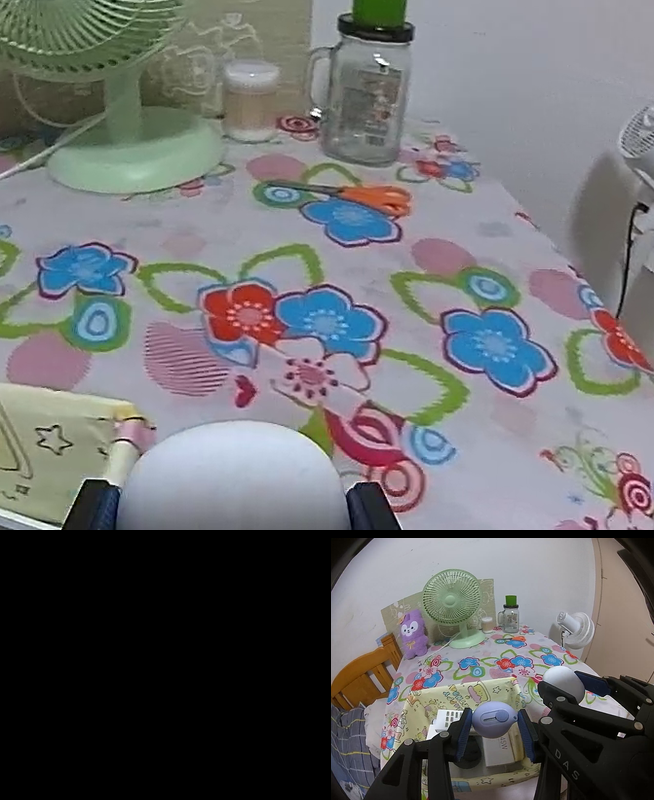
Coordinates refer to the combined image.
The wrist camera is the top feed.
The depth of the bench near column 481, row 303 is 42 cm.
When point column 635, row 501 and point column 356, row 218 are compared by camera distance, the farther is point column 356, row 218.
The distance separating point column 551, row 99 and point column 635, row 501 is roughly 60 cm.
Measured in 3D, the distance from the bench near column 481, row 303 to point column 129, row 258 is 26 cm.
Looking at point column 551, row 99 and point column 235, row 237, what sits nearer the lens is point column 235, row 237.
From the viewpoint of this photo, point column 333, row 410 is 32 cm away.
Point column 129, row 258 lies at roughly 42 cm from the camera.
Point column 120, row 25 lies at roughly 39 cm from the camera.
